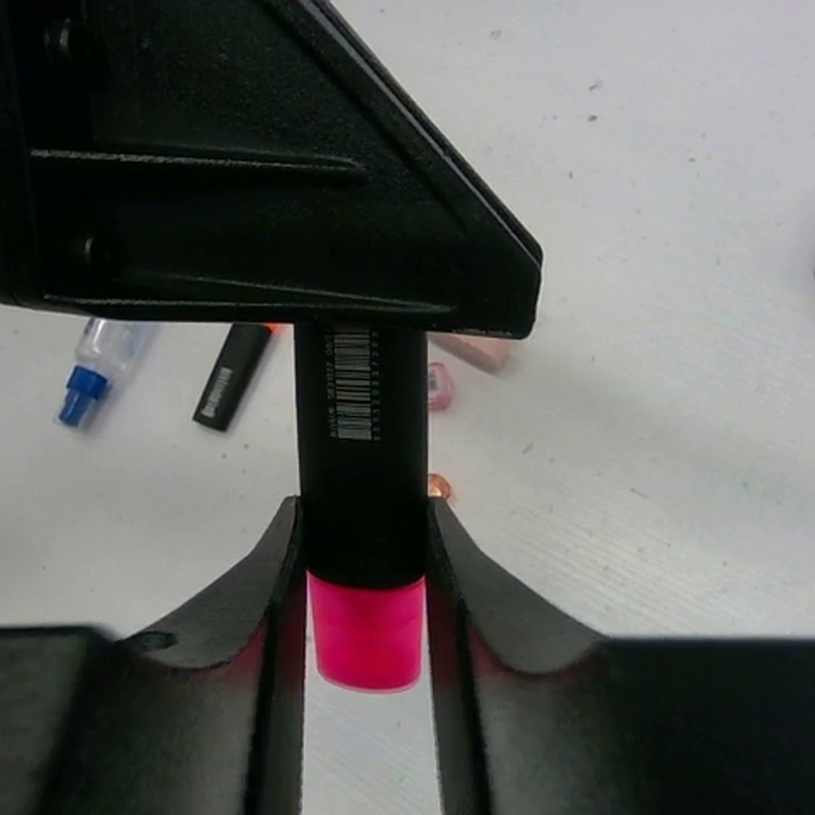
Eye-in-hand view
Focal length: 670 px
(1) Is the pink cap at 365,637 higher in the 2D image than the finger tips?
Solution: no
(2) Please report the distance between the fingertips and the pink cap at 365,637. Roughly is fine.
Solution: 3 cm
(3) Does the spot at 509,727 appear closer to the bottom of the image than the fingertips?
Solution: yes
